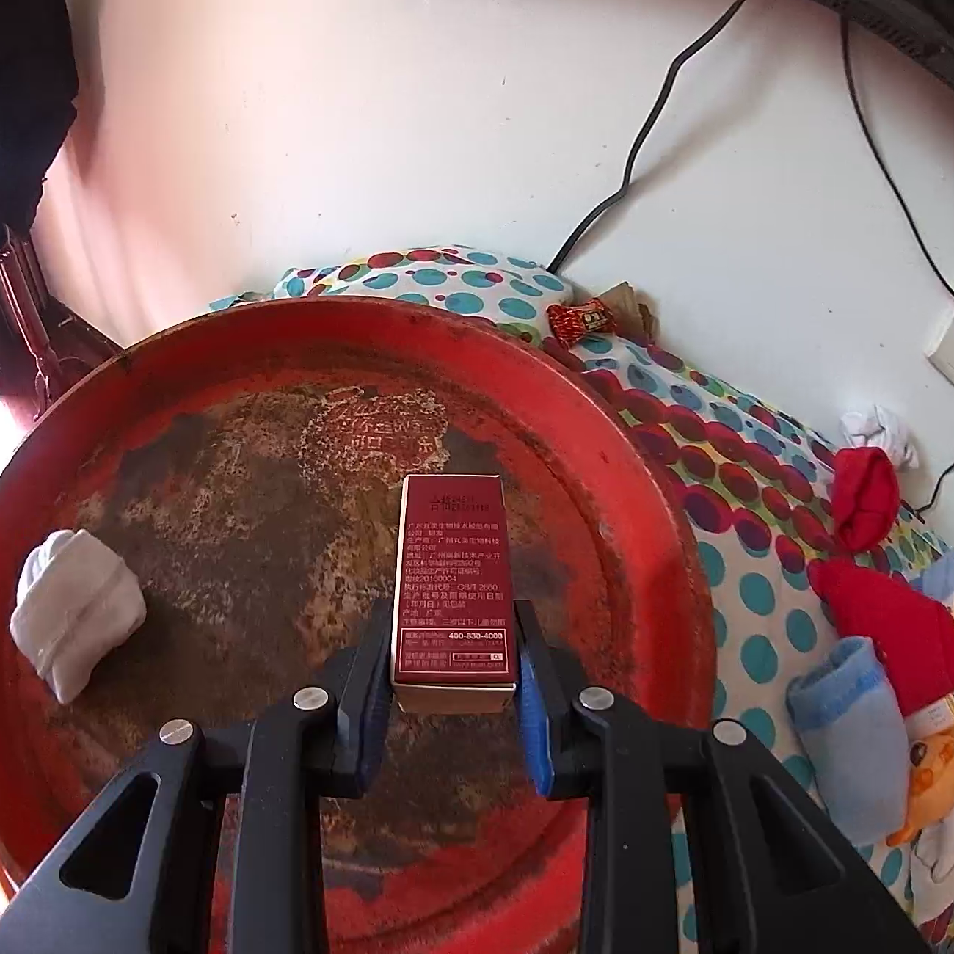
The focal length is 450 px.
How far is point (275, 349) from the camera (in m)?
0.248
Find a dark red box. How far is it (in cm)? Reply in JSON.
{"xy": [454, 654], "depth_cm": 9.4}
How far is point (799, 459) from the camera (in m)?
0.252
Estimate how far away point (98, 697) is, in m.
0.127
